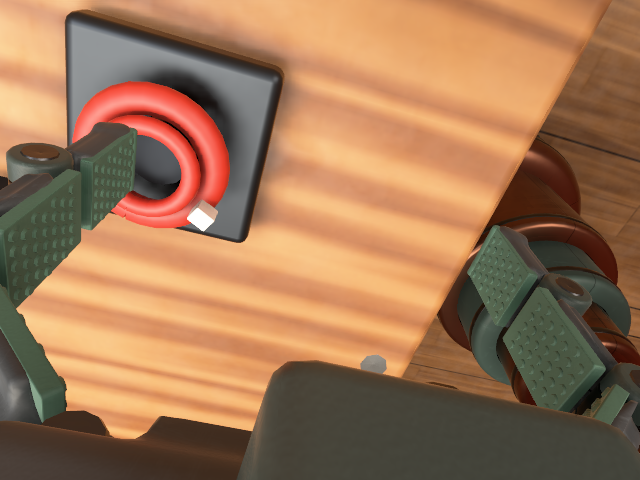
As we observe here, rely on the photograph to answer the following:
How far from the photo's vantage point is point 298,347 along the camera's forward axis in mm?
453

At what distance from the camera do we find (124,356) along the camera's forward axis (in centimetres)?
46.1

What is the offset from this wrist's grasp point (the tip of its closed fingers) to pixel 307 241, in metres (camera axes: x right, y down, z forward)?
(-0.010, 0.014, 0.214)

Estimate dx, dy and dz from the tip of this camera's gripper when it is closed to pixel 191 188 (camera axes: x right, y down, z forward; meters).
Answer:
(-0.080, -0.019, 0.106)

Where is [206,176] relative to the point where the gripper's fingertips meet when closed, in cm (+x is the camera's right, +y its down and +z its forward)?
(-7.2, -2.8, 11.2)

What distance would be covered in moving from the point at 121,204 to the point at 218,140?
0.248ft

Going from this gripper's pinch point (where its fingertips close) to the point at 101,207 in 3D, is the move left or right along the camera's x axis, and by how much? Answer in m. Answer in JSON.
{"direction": "left", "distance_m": 0.069}

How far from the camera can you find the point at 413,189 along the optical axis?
359mm

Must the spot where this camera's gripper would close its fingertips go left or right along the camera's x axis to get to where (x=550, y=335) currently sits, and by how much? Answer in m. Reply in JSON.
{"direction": "right", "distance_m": 0.069}

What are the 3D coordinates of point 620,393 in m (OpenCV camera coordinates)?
(0.072, 0.037, 0.106)

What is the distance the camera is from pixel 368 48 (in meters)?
0.303

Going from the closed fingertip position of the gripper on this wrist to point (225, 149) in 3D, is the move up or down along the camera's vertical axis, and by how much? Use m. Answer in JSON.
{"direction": "up", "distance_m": 0.045}

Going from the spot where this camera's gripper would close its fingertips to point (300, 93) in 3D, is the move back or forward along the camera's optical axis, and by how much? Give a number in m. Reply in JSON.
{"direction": "forward", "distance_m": 0.147}

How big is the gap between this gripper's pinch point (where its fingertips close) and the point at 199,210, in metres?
0.134

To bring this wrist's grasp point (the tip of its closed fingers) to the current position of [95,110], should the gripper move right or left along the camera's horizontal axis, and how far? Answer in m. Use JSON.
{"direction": "left", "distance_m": 0.132}

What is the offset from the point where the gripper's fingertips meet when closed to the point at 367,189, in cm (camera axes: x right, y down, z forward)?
(4.0, -2.8, 18.7)

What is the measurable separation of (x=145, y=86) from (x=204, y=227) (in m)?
0.091

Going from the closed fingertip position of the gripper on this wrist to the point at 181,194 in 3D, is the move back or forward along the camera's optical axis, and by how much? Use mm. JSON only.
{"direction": "forward", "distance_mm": 108}

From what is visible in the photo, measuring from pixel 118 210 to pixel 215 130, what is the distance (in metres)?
0.089

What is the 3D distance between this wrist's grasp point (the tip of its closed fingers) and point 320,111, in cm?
17.4
